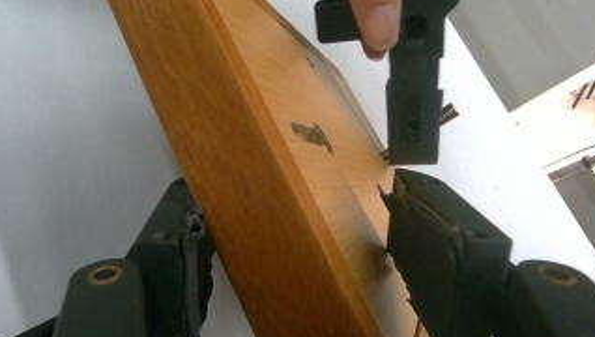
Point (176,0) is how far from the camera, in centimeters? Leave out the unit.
8.0
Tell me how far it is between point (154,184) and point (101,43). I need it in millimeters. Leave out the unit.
68
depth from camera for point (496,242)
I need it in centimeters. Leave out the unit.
7.3
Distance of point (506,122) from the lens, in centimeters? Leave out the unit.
43.9
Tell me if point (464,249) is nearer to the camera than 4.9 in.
yes
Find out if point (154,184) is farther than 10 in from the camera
no
